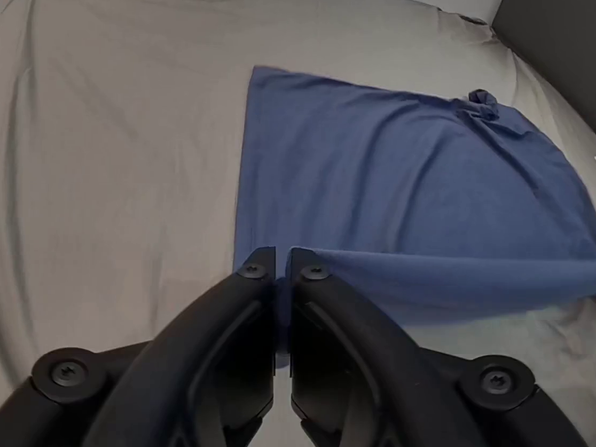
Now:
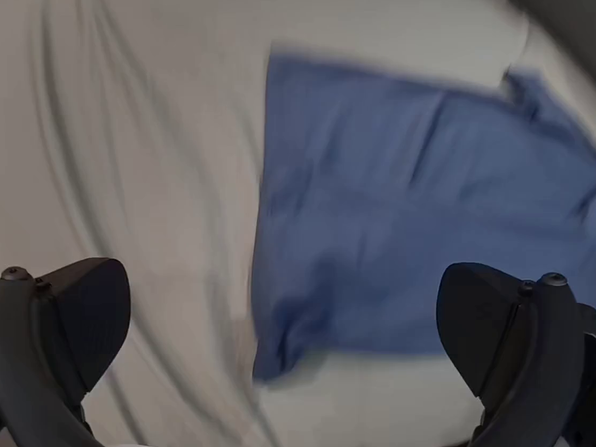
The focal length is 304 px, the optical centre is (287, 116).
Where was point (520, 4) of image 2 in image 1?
[506, 44]
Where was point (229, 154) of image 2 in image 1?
[140, 302]
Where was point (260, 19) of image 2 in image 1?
[198, 106]
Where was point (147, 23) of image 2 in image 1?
[73, 114]
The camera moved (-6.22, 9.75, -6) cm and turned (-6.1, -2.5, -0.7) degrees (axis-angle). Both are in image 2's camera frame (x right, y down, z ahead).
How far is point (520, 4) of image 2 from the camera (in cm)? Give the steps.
Match in image 1: (506, 44)
Lens distortion: too large to triangulate
Depth by eye ≈ 111.7 cm
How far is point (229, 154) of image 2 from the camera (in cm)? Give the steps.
Match in image 1: (140, 302)
Lens distortion: too large to triangulate
Depth by eye ≈ 29.2 cm
